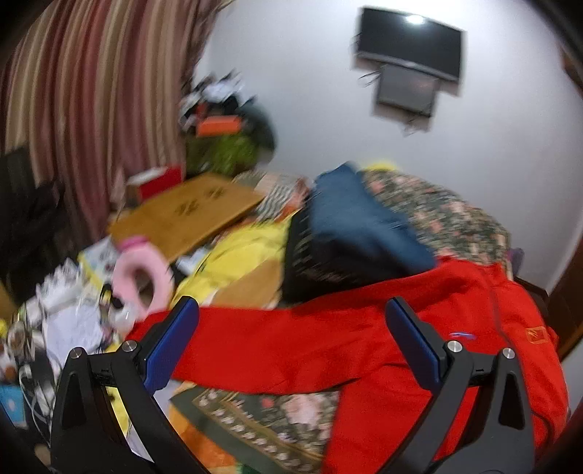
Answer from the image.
Input: Which of pixel (x=423, y=365) and the wooden lap table at (x=186, y=215) is at the front, depth-wise?
Output: Pixel (x=423, y=365).
Input: Which of pixel (x=373, y=97) and pixel (x=225, y=302) is at the front, depth-wise?
Output: Pixel (x=225, y=302).
Input: Which of pixel (x=121, y=232) and pixel (x=319, y=331) is at the front, depth-wise?
Output: Pixel (x=319, y=331).
Input: Which of pixel (x=357, y=235) and pixel (x=283, y=109) is at the front, depth-wise?
Output: Pixel (x=357, y=235).
